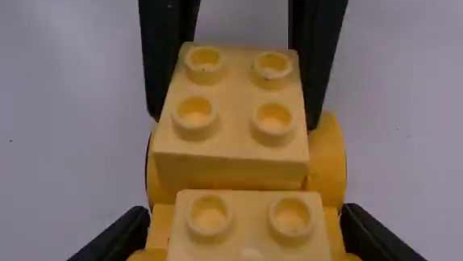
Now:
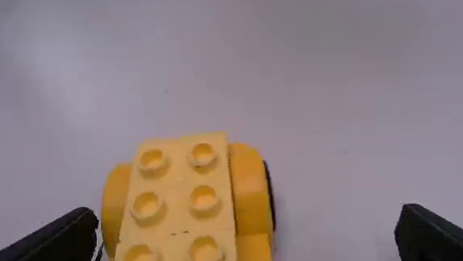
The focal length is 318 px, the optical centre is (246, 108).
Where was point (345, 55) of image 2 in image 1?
[402, 30]
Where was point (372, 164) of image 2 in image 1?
[446, 147]
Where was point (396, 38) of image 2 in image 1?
[455, 18]
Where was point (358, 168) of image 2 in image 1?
[432, 149]
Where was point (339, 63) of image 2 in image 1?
[397, 37]
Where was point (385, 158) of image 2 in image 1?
[461, 142]
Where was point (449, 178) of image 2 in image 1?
out of view
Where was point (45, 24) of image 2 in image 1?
out of view
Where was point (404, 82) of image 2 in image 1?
out of view
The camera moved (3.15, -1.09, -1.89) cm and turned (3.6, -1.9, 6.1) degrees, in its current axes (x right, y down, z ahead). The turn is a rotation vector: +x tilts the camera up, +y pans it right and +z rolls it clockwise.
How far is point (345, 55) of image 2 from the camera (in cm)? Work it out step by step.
Same point in image 1: (402, 30)
Lens distortion: small
With the camera's turn undone = (402, 30) rotated by (-3.6, 1.9, -6.1) degrees = (405, 33)
Shift in x = 405 - 345 = 60 px
Pixels from centre = 405 - 246 = 159 px
Depth = (focal length * move right - pixels from centre * move ahead) / shift = (318 * 3.15 - 159 * (-1.89)) / 60 = (1001.7 - (-300.51)) / 60 = 1302.21 / 60 = 21.7 cm
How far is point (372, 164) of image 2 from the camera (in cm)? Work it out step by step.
Same point in image 1: (446, 147)
Lens distortion: small
With the camera's turn undone = (446, 147) rotated by (-3.6, 1.9, -6.1) degrees = (467, 146)
Shift in x = 467 - 372 = 95 px
Pixels from centre = 467 - 246 = 221 px
Depth = (focal length * move right - pixels from centre * move ahead) / shift = (318 * 3.15 - 221 * (-1.89)) / 95 = (1001.7 - (-417.69)) / 95 = 1419.39 / 95 = 14.9 cm
